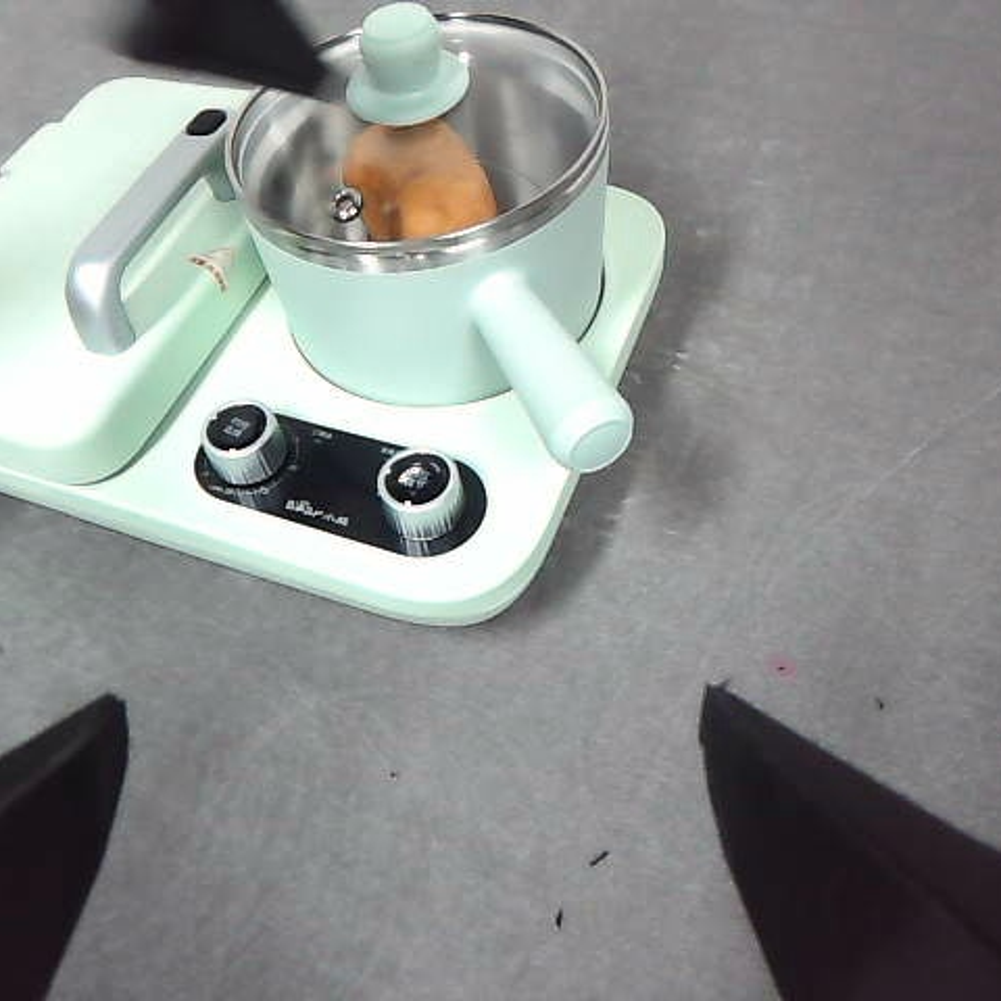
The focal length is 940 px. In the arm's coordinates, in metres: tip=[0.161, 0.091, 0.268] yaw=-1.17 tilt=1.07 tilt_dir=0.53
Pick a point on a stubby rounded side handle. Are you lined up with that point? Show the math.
Stubby rounded side handle: at (578, 411)
Spot straight below the gripper: below the image
Error right in the image ≈ 0.029 m
Error up in the image ≈ 0.169 m
Image right, in the arm's axes = (cos(yaw), sin(yaw)) = (cos(-1.17), sin(-1.17)) = (0.390, -0.921)
Image up, in the arm's axes = (-sin(yaw), cos(yaw)) = (0.921, 0.390)
Move = error right × image right + error up × image up = 0.029 × (0.390, -0.921) + 0.169 × (0.921, 0.390) = (0.167, 0.039) m
Goal = tip + move = (0.161, 0.091) + (0.167, 0.039) = (0.328, 0.130) m
Distance to move = √(0.167² + 0.039²) = 0.171 m
Lined up (within 0.02 m)? 0.171 ≥ 0.02, so no
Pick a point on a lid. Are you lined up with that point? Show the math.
Lid: at (524, 99)
Spot straight below the gripper: below the image
Error right in the image ≈ 0.025 m
Error up in the image ≈ 0.346 m
Image right, in the arm's axes = (cos(yaw), sin(yaw)) = (cos(-1.17), sin(-1.17)) = (0.390, -0.921)
Image up, in the arm's axes = (-sin(yaw), cos(yaw)) = (0.921, 0.390)
Move = error right × image right + error up × image up = 0.025 × (0.390, -0.921) + 0.346 × (0.921, 0.390) = (0.328, 0.112) m
Goal = tip + move = (0.161, 0.091) + (0.328, 0.112) = (0.489, 0.203) m
Distance to move = √(0.328² + 0.112²) = 0.347 m
Lined up (within 0.02 m)? 0.347 ≥ 0.02, so no
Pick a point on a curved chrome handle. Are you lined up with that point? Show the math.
Curved chrome handle: at (190, 157)
Spot straight below the gripper: below the image
Error right in the image ≈ -0.127 m
Error up in the image ≈ 0.336 m
Image right, in the arm's axes = (cos(yaw), sin(yaw)) = (cos(-1.17), sin(-1.17)) = (0.390, -0.921)
Image up, in the arm's axes = (-sin(yaw), cos(yaw)) = (0.921, 0.390)
Move = error right × image right + error up × image up = -0.127 × (0.390, -0.921) + 0.336 × (0.921, 0.390) = (0.260, 0.248) m
Goal = tip + move = (0.161, 0.091) + (0.260, 0.248) = (0.421, 0.339) m
Distance to move = √(0.260² + 0.248²) = 0.359 m
Lined up (within 0.02 m)? 0.359 ≥ 0.02, so no
